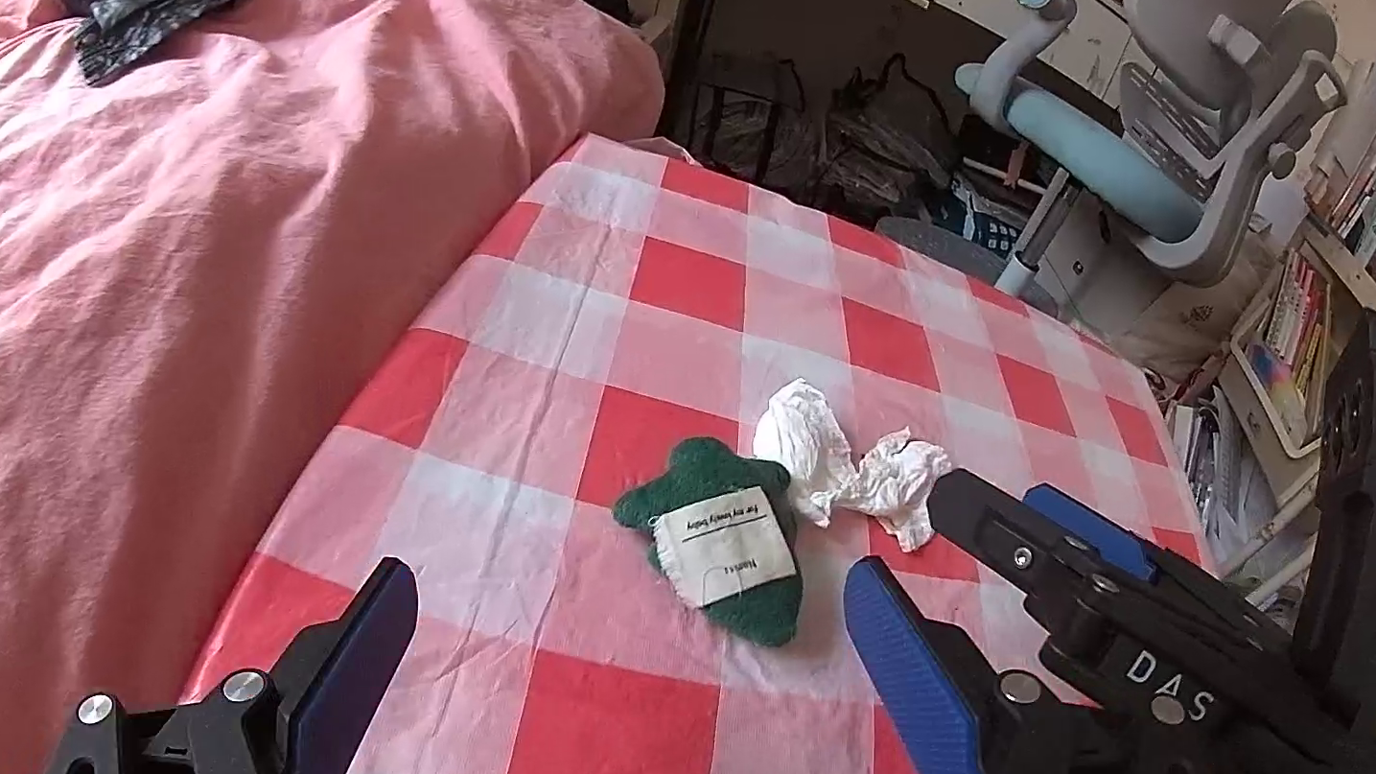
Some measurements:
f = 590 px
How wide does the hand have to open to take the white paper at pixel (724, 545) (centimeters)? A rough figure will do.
I'd estimate 4 centimeters.

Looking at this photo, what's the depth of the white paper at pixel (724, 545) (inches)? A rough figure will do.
Approximately 7 inches.

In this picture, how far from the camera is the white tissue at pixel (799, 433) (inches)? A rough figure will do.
About 9 inches.

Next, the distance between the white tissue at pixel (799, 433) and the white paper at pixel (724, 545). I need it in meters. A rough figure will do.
About 0.07 meters, straight-line.

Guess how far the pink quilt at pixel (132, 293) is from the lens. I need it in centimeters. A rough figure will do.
The pink quilt at pixel (132, 293) sits about 15 centimeters away.

